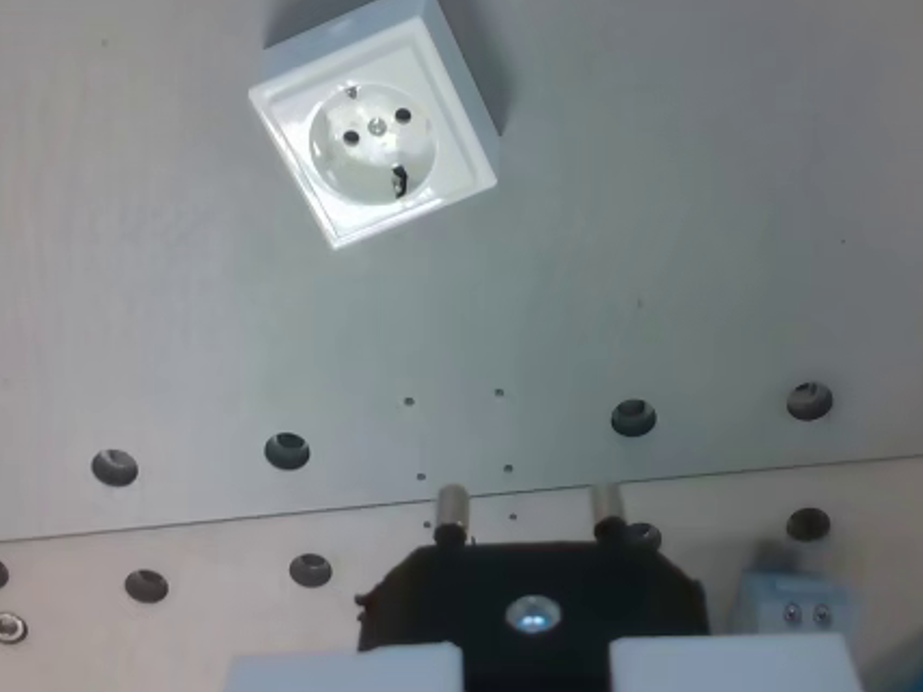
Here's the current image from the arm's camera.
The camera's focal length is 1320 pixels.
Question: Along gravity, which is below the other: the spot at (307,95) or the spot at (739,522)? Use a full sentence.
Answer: Of the spot at (307,95) and the spot at (739,522), the spot at (739,522) is lower.

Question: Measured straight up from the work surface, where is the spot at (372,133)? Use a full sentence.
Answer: The spot at (372,133) is 3.3 cm above the work surface.

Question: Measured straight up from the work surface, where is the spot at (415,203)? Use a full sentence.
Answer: Relative to the work surface, the height of the spot at (415,203) is 5.1 cm.

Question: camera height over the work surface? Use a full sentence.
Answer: The lens's height over the work surface is 44.9 cm.

